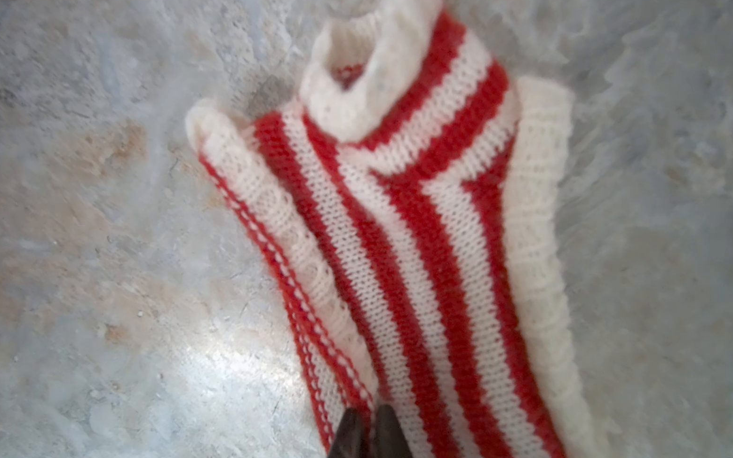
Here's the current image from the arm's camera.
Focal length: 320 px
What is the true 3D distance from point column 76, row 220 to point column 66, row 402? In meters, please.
0.064 m
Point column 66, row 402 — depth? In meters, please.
0.114 m
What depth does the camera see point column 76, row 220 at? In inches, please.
4.3 in
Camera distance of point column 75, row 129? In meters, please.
0.108 m
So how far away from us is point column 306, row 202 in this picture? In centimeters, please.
8.9 cm
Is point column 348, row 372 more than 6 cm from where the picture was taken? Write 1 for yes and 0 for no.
1
